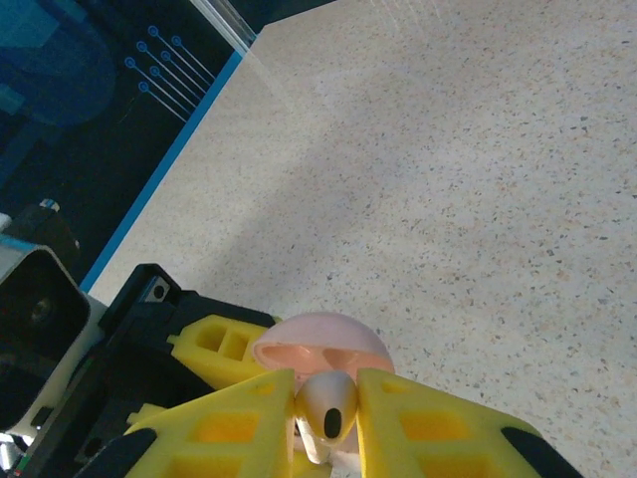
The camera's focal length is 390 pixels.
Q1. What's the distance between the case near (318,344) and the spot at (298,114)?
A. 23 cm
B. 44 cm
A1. B. 44 cm

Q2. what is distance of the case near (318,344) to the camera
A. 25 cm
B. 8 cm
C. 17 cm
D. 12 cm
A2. D. 12 cm

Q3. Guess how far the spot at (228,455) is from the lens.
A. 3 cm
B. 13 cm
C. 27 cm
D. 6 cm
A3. D. 6 cm

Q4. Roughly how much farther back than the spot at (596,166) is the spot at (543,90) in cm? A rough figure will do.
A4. 5 cm

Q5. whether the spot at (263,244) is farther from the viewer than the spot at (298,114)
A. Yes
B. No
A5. B. No

